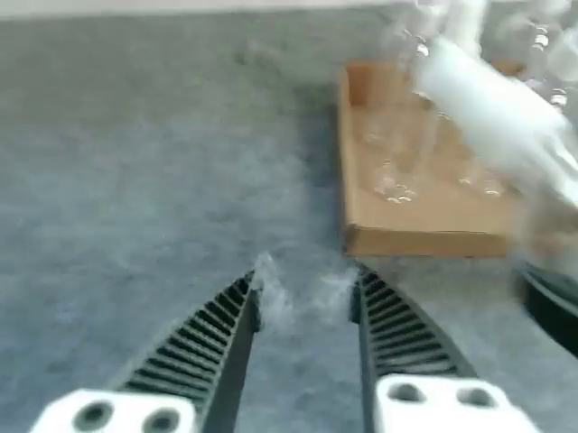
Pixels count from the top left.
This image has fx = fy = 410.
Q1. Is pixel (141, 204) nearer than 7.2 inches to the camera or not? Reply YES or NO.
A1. NO.

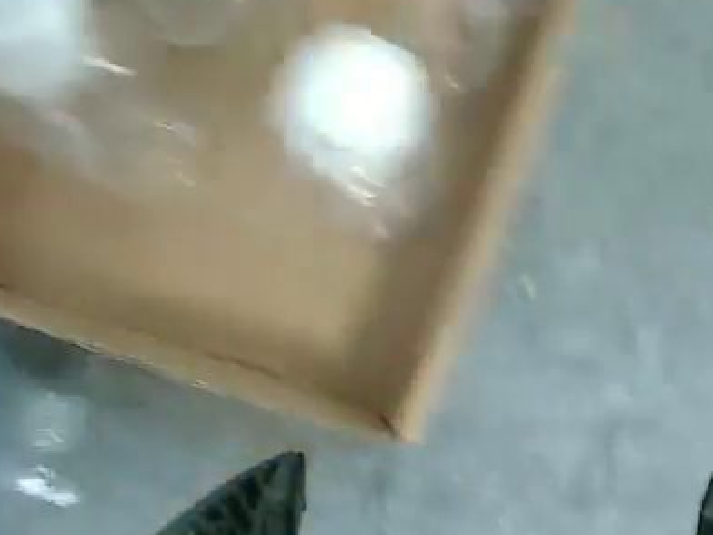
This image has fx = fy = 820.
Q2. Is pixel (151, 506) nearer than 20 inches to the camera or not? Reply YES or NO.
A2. YES.

